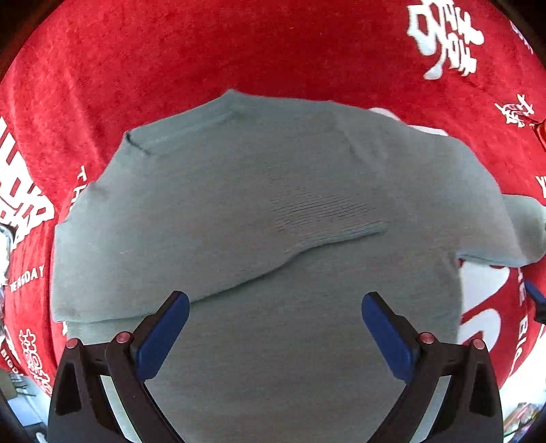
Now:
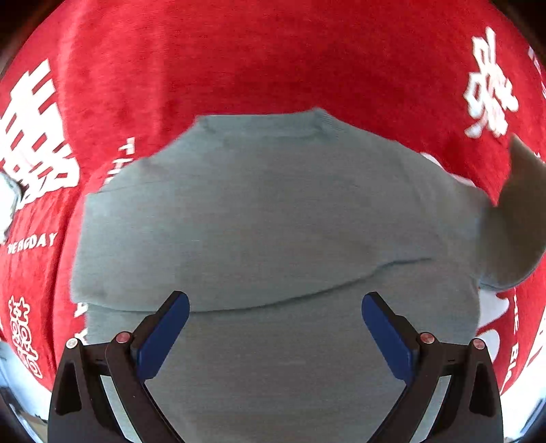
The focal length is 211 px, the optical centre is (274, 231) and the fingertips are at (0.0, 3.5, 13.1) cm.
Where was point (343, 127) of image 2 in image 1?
[261, 102]
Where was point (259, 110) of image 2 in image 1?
[174, 111]
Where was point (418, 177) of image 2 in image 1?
[362, 137]
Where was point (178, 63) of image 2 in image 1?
[92, 92]
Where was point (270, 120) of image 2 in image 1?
[186, 116]
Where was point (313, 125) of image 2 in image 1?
[229, 109]
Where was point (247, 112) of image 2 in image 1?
[163, 116]
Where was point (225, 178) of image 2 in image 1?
[158, 184]
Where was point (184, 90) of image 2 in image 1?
[104, 114]
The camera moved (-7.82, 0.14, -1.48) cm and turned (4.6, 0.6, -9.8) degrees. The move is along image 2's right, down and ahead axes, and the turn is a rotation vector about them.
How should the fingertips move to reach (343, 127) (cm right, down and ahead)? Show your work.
Match in image 1: (261, 102)
Lens distortion: too large to triangulate
Estimated depth: about 23.9 cm
Right of the camera: about 9.0 cm
Down from the camera: about -13.6 cm
Offset = (right, down, depth) - fingertips = (9.0, -13.6, 23.9) - (0.0, 3.5, 13.1) = (9.0, -17.1, 10.8) cm
If I closed now, would that point be between the fingertips? no
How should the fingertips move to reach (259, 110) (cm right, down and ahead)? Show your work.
Match in image 1: (174, 111)
Lens distortion: too large to triangulate
Estimated depth: about 22.8 cm
Right of the camera: about -1.8 cm
Down from the camera: about -14.8 cm
Offset = (right, down, depth) - fingertips = (-1.8, -14.8, 22.8) - (0.0, 3.5, 13.1) = (-1.8, -18.3, 9.7) cm
If I closed now, would that point be between the fingertips? no
